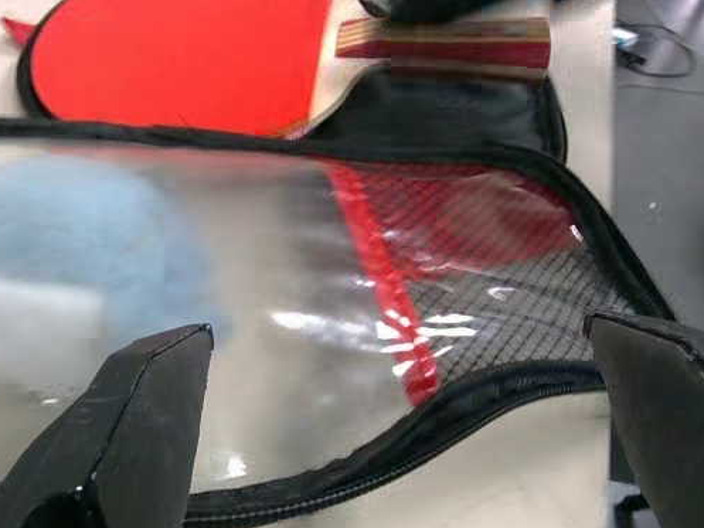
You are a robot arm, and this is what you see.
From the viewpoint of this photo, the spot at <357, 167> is 8.1 inches away.
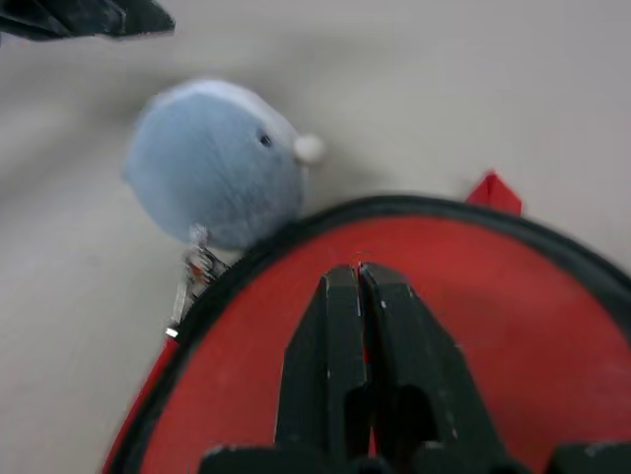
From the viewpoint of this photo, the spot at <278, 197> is 6.3 inches away.
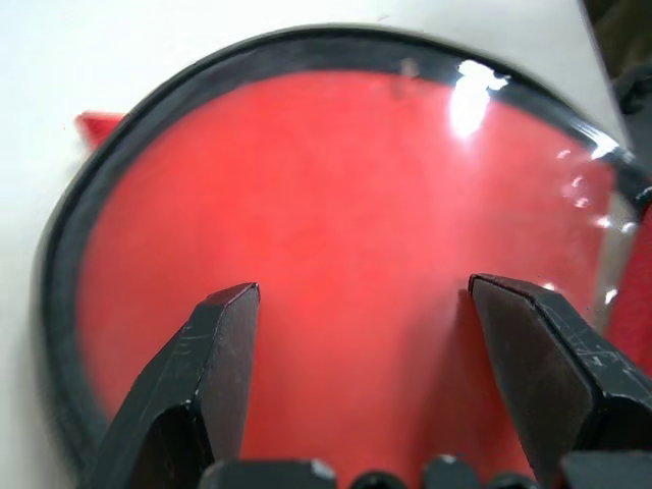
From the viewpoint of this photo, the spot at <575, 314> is 2.9 inches away.
